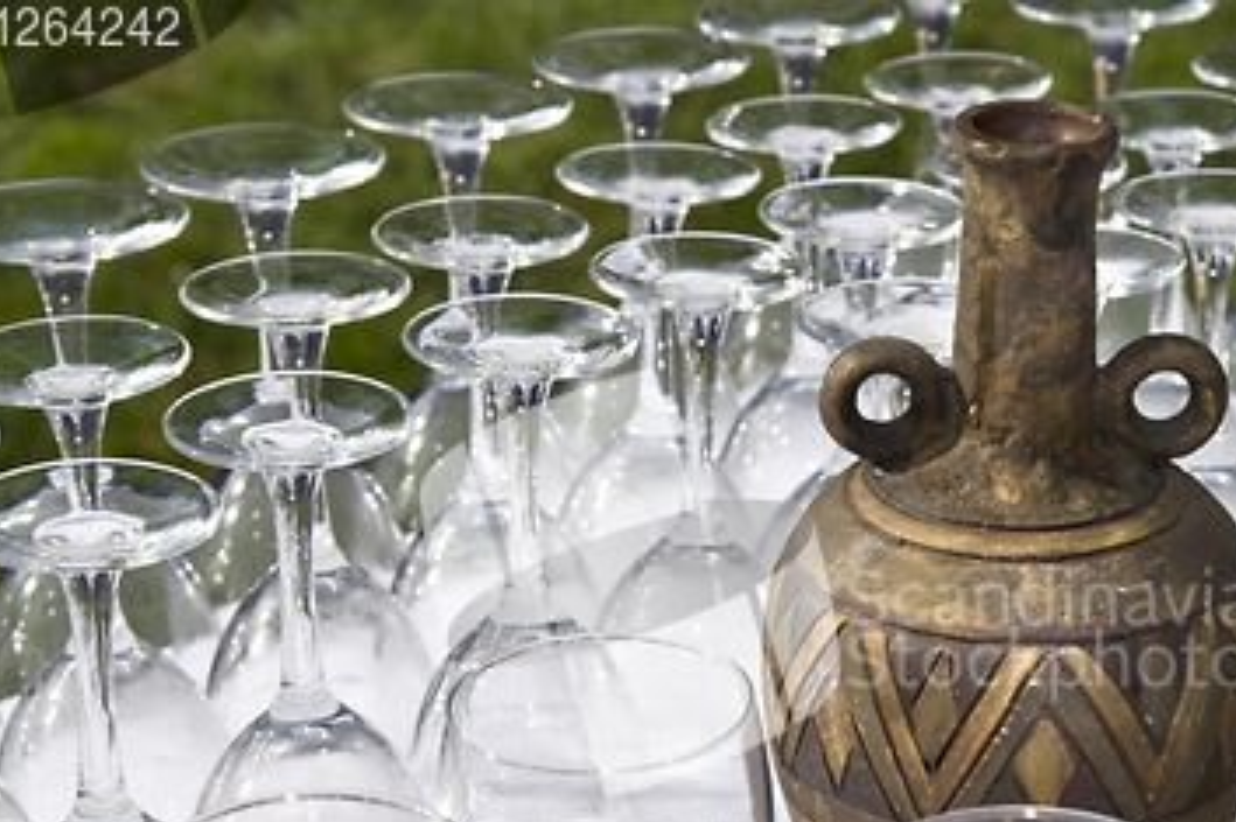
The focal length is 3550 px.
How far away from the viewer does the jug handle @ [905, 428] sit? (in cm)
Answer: Roughly 84.6 cm.
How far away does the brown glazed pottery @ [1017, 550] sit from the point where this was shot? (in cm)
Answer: Roughly 83.3 cm.
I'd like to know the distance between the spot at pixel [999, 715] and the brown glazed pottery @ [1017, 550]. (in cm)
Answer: Roughly 3.9 cm.
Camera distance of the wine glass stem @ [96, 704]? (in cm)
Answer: Roughly 86.9 cm.
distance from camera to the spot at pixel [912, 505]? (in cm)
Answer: Roughly 84.6 cm.
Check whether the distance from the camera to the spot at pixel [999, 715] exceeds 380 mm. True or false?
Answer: True.
